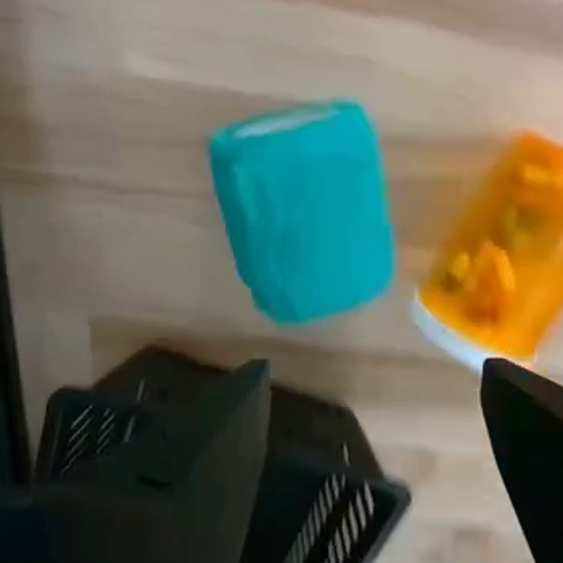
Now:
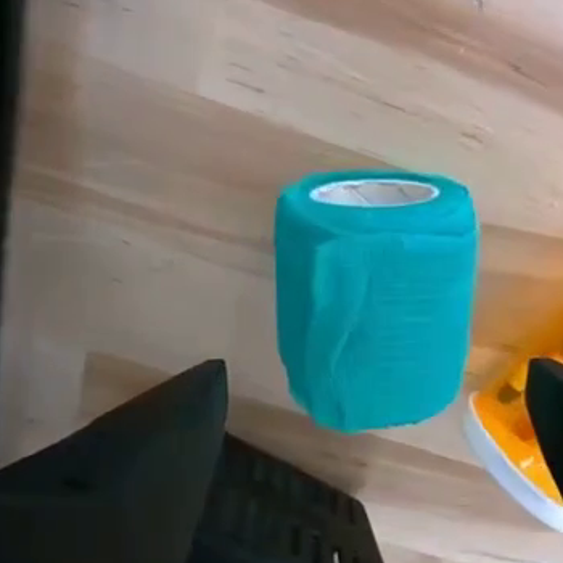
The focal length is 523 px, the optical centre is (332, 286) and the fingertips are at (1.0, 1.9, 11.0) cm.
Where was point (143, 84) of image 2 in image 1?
[84, 76]
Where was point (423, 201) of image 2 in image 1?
[324, 120]
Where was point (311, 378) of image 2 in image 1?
[263, 283]
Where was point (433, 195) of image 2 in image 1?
[333, 114]
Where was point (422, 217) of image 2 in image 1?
[320, 128]
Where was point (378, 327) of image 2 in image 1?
[304, 227]
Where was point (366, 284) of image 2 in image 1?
[280, 188]
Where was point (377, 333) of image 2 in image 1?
[304, 233]
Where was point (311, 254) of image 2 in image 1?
[234, 177]
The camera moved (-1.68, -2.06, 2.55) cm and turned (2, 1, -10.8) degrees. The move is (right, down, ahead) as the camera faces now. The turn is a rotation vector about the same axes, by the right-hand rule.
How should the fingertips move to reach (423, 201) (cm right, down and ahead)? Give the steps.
Match in image 1: (324, 120)
Lens distortion: small
With the camera's turn undone = (324, 120) rotated by (-2, -1, 10.8) degrees = (344, 140)
Shift in x = 344 − 423 = -79 px
Pixels from centre = 344 − 332 = 12 px
Depth = (focal length × move right − pixels from centre × move ahead) / shift = (523 × (-1.68) − 12 × 2.55) / (-79) = (-878.64 − 30.6) / (-79) = -909.24 / (-79) = 11.5 cm
Right of the camera = (x − centre x) × depth / focal length = (423 − 332) × 11.5 / 523 = 2.0 cm
Down from the camera = (y − centre y) × depth / focal length = (201 − 286) × 11.5 / 523 = -1.9 cm
Offset = (right, down, depth) − fingertips = (2.0, -1.9, 11.5) − (1.0, 1.9, 11.0) = (1.0, -3.8, 0.5) cm
Between the fingers? no
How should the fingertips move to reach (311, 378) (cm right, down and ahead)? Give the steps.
Match in image 1: (263, 283)
Lens distortion: small
With the camera's turn undone = (263, 283) rotated by (-2, -1, 10.8) degrees = (254, 287)
Shift in y = 287 − 378 = -91 px
Pixels from centre = 287 − 286 = 1 px
Depth = (focal length × move down − pixels from centre × move ahead) / shift = (523 × (-2.06) − 1 × 2.55) / (-91) = (-1077.38 − 2.55) / (-91) = -1079.93 / (-91) = 11.9 cm
Right of the camera = (x − centre x) × depth / focal length = (311 − 332) × 11.9 / 523 = -0.5 cm
Down from the camera = (y − centre y) × depth / focal length = (378 − 286) × 11.9 / 523 = 2.1 cm
Offset = (right, down, depth) − fingertips = (-0.5, 2.1, 11.9) − (1.0, 1.9, 11.0) = (-1.5, 0.2, 0.9) cm
Between the fingers? maybe
